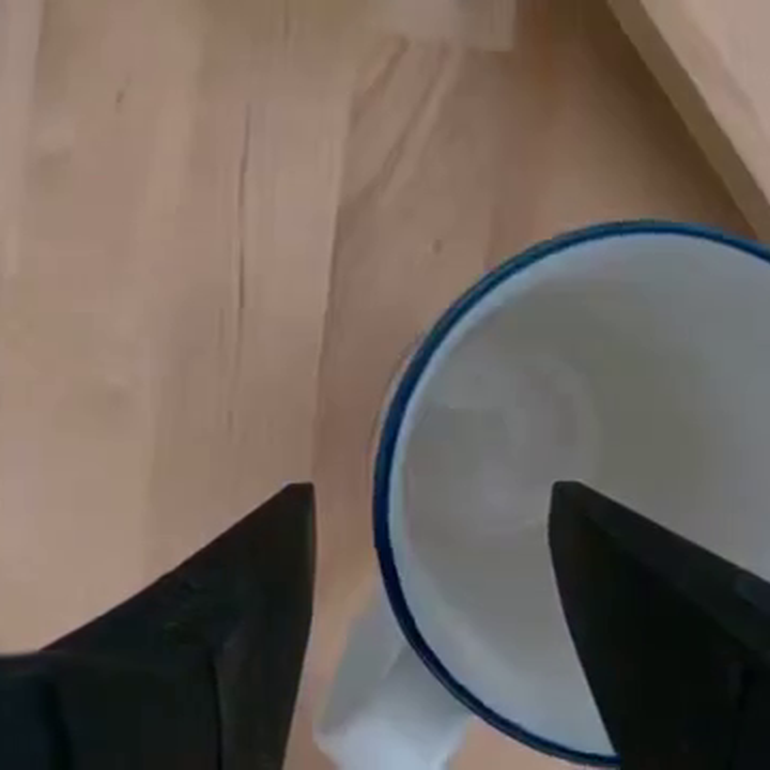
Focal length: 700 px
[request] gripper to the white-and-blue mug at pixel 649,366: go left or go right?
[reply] Looks like right.
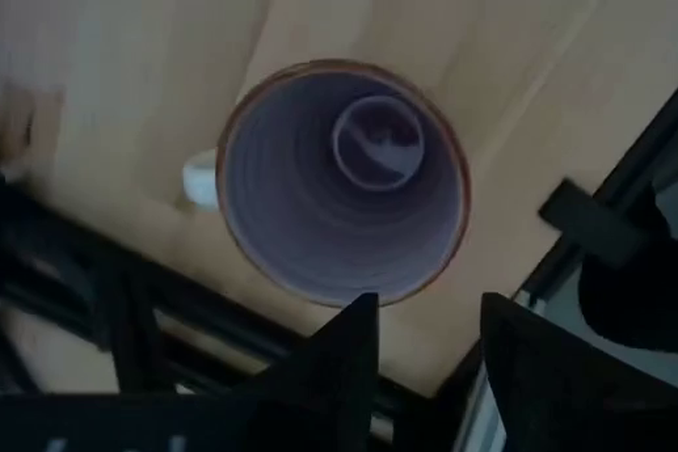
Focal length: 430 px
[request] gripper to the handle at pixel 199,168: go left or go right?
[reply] Looks like left.
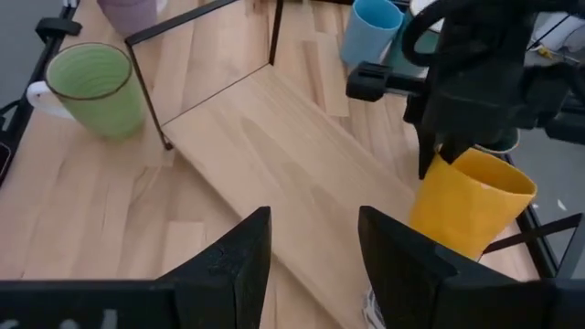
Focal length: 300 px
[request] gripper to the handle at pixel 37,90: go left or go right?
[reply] Looks like left.
